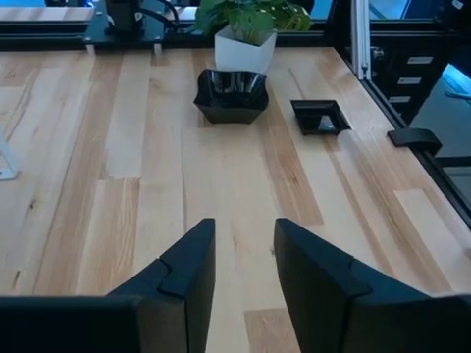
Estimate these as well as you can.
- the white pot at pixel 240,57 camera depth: 427 mm
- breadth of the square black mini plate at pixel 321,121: 59 mm
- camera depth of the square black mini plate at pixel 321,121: 405 mm
